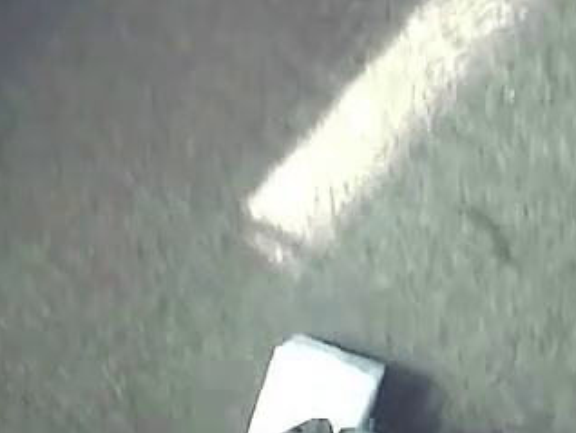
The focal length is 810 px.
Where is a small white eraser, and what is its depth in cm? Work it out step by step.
Pixel: (319, 390)
Opposite edges: (262, 389), (363, 423)
Size in the image = sqrt((363 - 262)^2 + (423 - 389)^2) = 107 px
Physical size ≈ 2.0 cm
Depth = focal length * physical size / size in the image = 810 * 2.0 / 107 = 15.1 cm
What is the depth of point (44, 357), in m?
0.161
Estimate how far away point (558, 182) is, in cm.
13.6
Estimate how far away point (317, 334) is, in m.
0.148
